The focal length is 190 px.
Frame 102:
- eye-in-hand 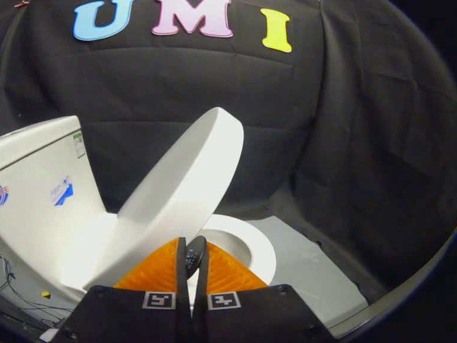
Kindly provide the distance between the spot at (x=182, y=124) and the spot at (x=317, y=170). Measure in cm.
66.5 centimeters
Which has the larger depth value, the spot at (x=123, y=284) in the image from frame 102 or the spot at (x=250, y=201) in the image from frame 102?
the spot at (x=250, y=201) in the image from frame 102
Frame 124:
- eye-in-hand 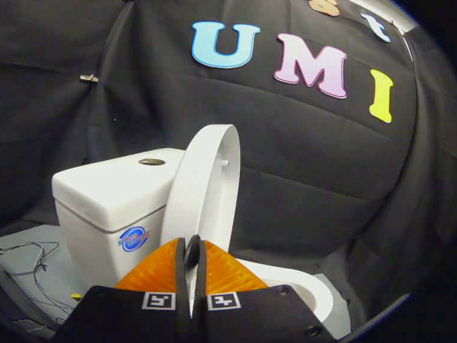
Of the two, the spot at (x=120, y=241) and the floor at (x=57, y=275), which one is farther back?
the floor at (x=57, y=275)
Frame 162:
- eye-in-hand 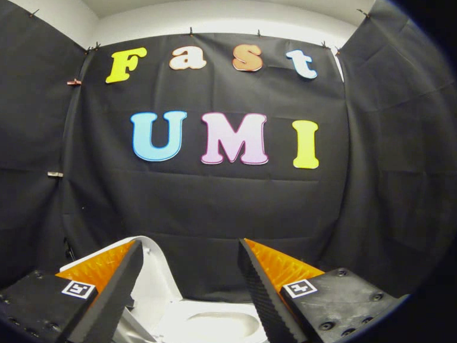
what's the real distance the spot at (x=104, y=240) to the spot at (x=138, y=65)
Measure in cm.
125.0 centimeters
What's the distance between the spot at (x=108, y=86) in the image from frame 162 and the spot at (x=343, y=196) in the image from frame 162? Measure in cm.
156.7 centimeters
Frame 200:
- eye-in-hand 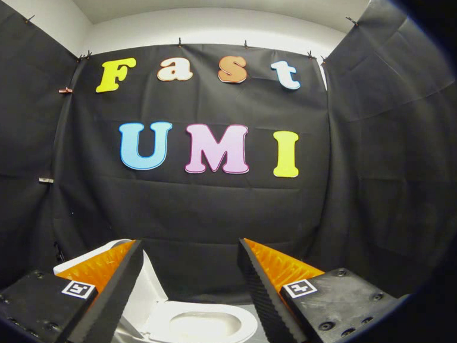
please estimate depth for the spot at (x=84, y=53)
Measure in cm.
106.1 centimeters
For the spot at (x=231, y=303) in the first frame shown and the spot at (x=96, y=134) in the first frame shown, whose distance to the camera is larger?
the spot at (x=96, y=134) in the first frame shown
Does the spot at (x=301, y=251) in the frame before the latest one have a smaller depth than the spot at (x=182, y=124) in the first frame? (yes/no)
no
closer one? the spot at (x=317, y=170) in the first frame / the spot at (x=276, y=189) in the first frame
the spot at (x=317, y=170) in the first frame
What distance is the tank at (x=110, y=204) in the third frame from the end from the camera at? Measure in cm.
14.1 centimeters
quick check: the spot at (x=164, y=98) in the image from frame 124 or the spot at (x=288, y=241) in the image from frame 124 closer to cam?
the spot at (x=164, y=98) in the image from frame 124
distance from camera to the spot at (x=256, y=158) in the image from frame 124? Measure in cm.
75.5 centimeters
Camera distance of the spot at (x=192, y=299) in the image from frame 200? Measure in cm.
89.5 centimeters
